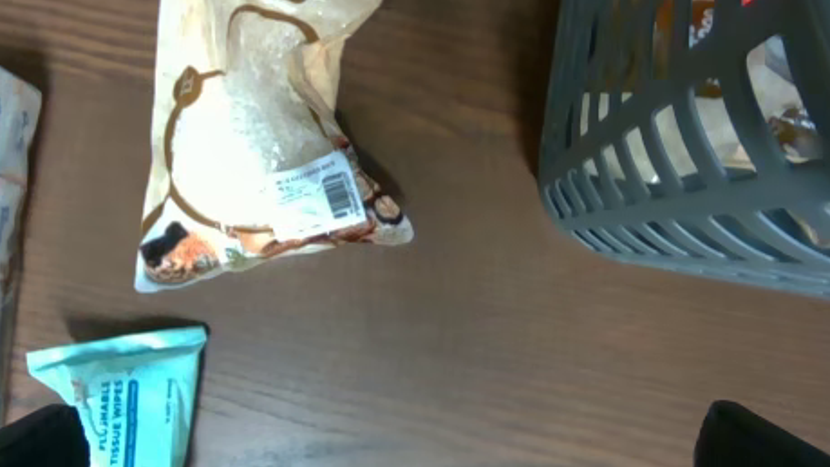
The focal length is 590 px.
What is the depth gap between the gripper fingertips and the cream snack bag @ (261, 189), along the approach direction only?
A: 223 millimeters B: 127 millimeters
A
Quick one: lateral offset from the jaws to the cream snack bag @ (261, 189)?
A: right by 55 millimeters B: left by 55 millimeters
B
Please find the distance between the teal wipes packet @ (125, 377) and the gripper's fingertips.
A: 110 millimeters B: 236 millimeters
B
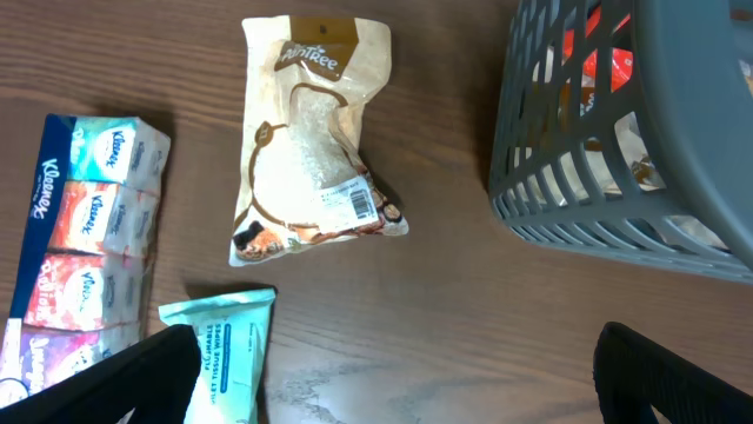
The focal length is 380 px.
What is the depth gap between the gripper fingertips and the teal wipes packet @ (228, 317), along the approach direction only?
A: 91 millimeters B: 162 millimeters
B
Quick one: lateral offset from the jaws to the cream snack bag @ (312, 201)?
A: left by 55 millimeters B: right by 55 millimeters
A
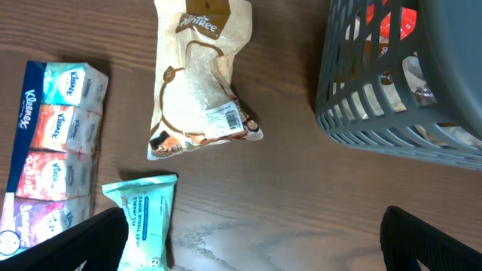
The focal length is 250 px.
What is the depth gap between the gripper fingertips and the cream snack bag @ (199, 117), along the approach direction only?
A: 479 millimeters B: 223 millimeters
B
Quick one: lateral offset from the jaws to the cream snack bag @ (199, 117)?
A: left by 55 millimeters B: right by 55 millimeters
A
